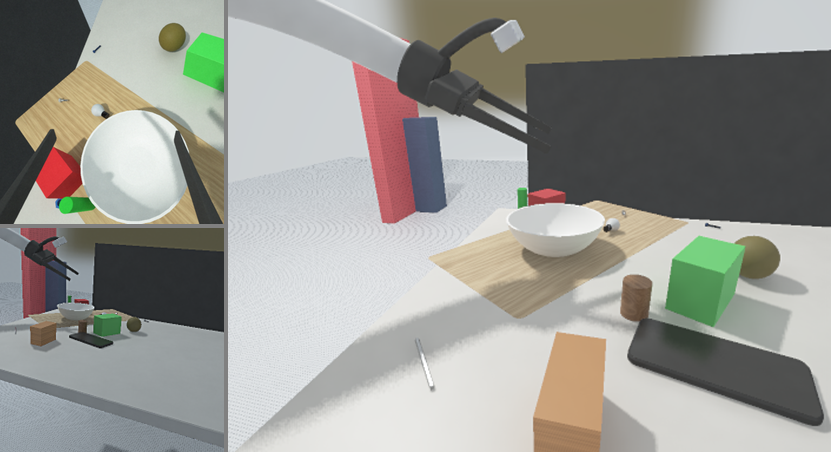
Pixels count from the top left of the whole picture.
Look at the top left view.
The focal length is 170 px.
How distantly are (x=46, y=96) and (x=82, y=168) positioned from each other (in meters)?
0.229

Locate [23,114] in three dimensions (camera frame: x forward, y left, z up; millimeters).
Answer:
(400, 201, -7)

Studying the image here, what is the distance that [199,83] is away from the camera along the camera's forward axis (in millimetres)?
317

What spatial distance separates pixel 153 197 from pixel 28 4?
79.0 cm

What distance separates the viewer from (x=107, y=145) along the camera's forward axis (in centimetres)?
28.9

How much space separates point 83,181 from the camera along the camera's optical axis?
0.781 feet

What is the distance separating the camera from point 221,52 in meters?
0.261

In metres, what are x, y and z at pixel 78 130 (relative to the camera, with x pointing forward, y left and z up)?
(0.341, 0.066, -0.037)

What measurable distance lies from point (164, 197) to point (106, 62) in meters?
0.312

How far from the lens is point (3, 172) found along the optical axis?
0.630 metres

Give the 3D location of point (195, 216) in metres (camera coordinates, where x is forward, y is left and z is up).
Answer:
(0.225, -0.116, -0.146)

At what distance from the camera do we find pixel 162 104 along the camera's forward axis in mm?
317

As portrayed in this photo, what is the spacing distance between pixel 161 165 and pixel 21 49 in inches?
25.96

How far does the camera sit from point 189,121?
288 millimetres

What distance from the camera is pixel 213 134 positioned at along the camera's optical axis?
0.268 meters

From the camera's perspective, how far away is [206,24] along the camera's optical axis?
384mm
